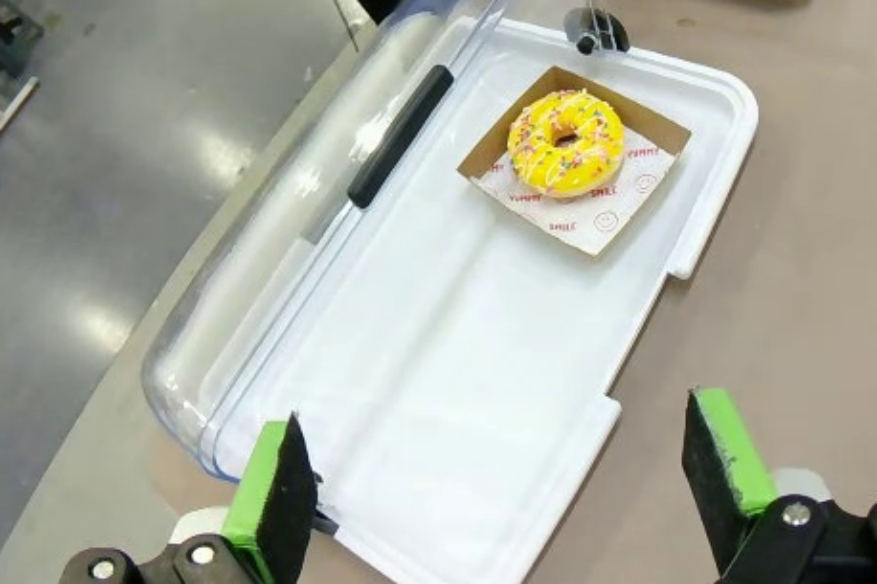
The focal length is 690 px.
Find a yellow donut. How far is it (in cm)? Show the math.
Position in the image: (567, 140)
Endpoints: (508, 143), (623, 143)
Span in pixels = 623 - 508 = 115 px
Actual span ≈ 9.2 cm
Depth = focal length × actual span / span in pixels = 690 × 9.2 / 115 = 55.2 cm
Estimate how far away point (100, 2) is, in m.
2.852
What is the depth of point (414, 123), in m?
0.381
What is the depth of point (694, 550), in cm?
39.6
